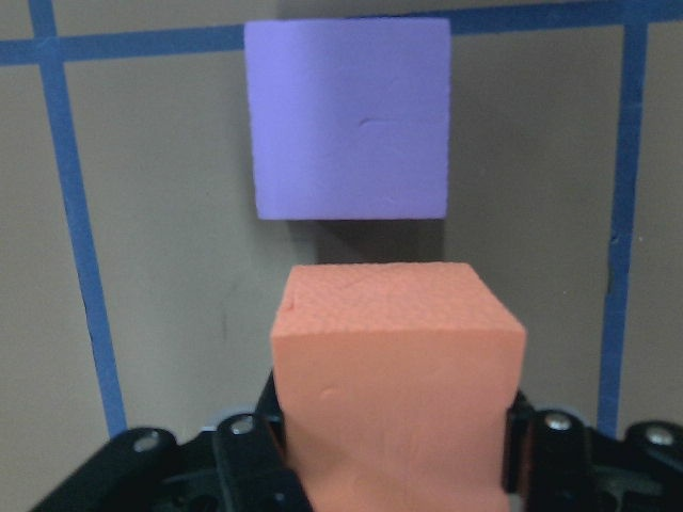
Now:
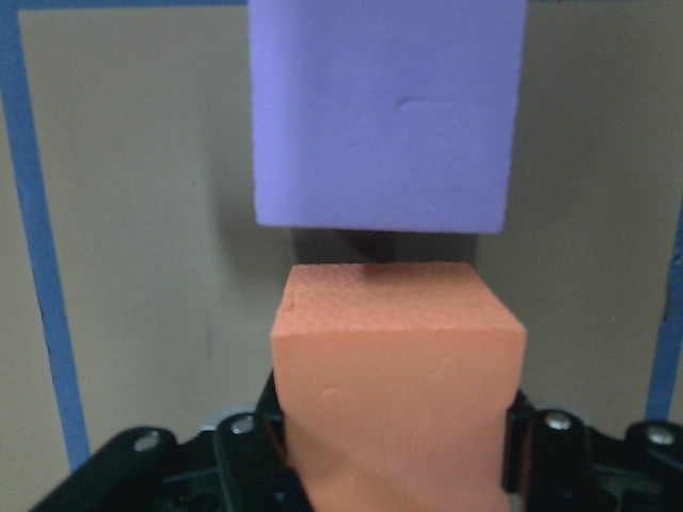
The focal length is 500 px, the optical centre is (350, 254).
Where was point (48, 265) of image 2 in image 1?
[90, 266]
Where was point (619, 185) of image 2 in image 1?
[560, 179]
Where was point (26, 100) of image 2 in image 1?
[70, 132]
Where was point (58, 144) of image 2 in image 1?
[96, 166]
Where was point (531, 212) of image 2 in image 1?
[488, 205]
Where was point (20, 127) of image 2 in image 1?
[66, 154]
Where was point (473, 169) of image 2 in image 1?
[419, 169]
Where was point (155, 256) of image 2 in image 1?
[177, 255]
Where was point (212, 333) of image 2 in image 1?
[227, 318]
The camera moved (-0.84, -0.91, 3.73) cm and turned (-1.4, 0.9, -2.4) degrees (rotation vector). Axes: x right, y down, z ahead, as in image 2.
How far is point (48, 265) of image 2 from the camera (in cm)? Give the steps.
In image 1: (90, 266)
Lens distortion: small
Corrected for the turn = (90, 266) rotated by (1.4, -0.9, 2.4) degrees = (80, 243)
Disparity in x = 80 − 48 = 32 px
Pixels from centre = 80 − 350 = -270 px
Depth = (focal length × move right − pixels from centre × move ahead) ÷ disparity = (500 × (-0.84) − (-270) × 3.73) ÷ 32 = (-420 − (-1007.1)) ÷ 32 = 587.1 ÷ 32 = 18.3 cm
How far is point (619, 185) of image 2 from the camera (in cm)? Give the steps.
In image 1: (560, 179)
Lens distortion: small
Corrected for the turn = (560, 179) rotated by (1.4, -0.9, 2.4) degrees = (555, 176)
Disparity in x = 555 − 619 = -64 px
Pixels from centre = 555 − 350 = 205 px
Depth = (focal length × move right − pixels from centre × move ahead) ÷ disparity = (500 × (-0.84) − 205 × 3.73) ÷ (-64) = (-420 − 764.65) ÷ (-64) = -1184.65 ÷ (-64) = 18.5 cm
